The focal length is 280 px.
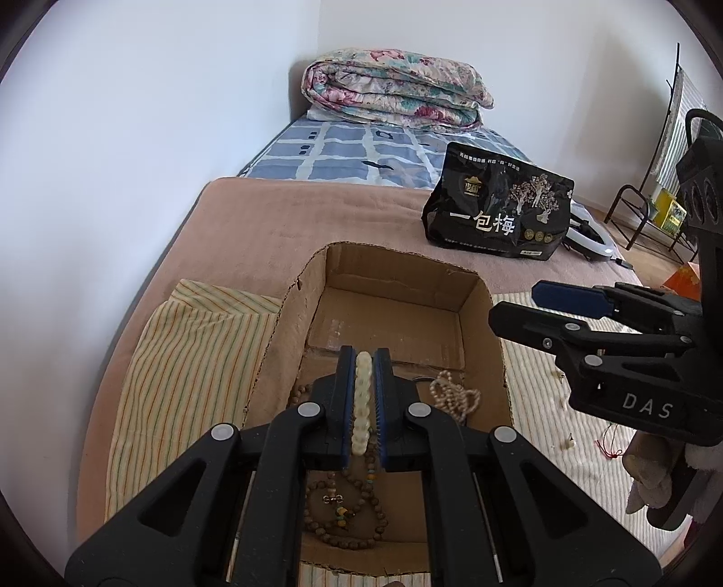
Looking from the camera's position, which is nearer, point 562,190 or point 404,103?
point 562,190

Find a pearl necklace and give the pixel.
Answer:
(452, 393)

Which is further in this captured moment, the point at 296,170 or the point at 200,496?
the point at 296,170

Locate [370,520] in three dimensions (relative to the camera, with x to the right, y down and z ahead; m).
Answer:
(0.005, 0.169, 0.147)

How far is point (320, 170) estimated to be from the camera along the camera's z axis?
1.859ft

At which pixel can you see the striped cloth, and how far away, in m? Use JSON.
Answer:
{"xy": [180, 361], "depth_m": 0.219}

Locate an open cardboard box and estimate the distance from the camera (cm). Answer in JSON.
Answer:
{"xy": [478, 289], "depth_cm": 26.1}

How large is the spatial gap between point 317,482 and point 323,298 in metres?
0.181

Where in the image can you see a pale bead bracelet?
(361,406)

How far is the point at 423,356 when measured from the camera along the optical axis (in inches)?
10.04

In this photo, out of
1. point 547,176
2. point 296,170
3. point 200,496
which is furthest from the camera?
point 296,170

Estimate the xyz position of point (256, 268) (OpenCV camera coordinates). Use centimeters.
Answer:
(-12.9, -2.0, 32.1)

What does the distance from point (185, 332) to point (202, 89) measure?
40.3 cm

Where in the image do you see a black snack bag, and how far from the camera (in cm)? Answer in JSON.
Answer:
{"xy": [497, 217], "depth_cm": 36.1}

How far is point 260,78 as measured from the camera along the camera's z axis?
54.7 cm

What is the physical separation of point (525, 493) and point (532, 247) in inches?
16.57

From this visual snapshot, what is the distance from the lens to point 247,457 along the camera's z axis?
62 millimetres

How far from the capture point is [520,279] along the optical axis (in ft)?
1.192

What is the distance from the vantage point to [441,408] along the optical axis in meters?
0.218

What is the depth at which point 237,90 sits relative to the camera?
1.479 ft

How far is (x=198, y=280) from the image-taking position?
295mm

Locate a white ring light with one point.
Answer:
[591, 235]

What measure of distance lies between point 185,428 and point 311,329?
15.3 cm
